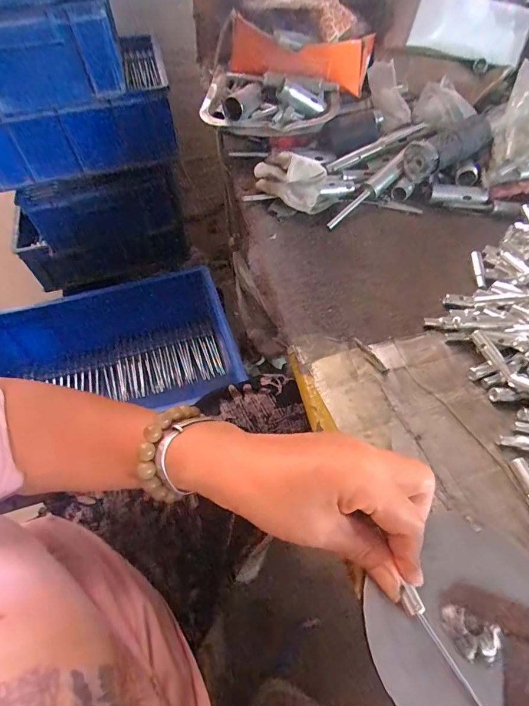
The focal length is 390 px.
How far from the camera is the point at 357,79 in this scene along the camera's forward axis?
53.3 cm

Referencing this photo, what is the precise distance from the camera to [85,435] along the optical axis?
0.991ft

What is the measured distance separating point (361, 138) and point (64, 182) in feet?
1.851

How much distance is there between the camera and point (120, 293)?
658mm

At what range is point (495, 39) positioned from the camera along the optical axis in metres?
0.538

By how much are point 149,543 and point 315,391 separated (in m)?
0.246

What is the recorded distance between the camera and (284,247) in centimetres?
43.8

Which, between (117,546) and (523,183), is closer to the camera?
(117,546)

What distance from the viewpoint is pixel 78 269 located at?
38.37 inches

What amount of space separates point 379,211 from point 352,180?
0.054m

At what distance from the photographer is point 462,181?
49.4 centimetres

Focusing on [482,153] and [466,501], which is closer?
[466,501]

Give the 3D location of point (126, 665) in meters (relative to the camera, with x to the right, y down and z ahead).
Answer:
(-0.094, 0.213, 0.265)

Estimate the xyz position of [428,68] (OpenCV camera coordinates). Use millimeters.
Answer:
(235, -407, 547)

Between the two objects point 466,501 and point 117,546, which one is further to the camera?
point 117,546

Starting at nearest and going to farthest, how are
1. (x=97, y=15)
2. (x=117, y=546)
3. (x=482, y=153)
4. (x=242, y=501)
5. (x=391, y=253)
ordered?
(x=242, y=501) < (x=117, y=546) < (x=391, y=253) < (x=482, y=153) < (x=97, y=15)

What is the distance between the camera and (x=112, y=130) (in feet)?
2.406

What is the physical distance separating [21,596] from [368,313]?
350 mm

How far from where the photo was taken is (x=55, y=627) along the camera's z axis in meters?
0.235

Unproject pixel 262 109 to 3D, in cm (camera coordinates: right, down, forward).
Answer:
(-0.3, -33.5, 52.6)

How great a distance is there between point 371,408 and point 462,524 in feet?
0.339

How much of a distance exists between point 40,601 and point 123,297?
0.502m

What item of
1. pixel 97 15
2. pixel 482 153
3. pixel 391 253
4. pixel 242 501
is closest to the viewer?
pixel 242 501
